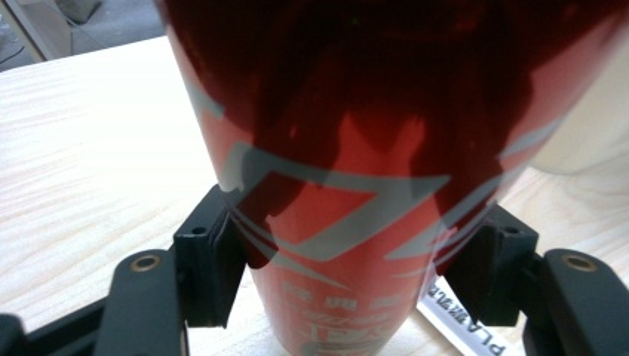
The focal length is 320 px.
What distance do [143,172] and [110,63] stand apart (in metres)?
0.16

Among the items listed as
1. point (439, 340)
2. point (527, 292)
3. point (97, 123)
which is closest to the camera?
point (527, 292)

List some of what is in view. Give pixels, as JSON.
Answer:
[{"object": "can", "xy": [349, 184]}]

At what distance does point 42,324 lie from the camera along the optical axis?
0.16 metres

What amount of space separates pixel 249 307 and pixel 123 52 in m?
0.29

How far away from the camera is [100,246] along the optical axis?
185 mm

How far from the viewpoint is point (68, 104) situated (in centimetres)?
26.6

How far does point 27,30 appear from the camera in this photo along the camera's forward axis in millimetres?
1176

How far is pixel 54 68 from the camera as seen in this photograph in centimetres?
30.0

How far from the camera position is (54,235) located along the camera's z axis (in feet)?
0.62

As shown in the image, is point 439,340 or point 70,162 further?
point 70,162

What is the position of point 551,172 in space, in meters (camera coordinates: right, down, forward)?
(0.165, -0.004, 0.223)

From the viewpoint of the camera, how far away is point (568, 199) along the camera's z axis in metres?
0.21

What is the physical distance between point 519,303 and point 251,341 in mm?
123

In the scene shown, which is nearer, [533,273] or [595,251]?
[533,273]

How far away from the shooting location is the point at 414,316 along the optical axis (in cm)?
16.2

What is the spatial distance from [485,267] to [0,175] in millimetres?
292

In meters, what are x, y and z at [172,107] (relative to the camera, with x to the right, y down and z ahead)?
(-0.117, -0.058, 0.265)
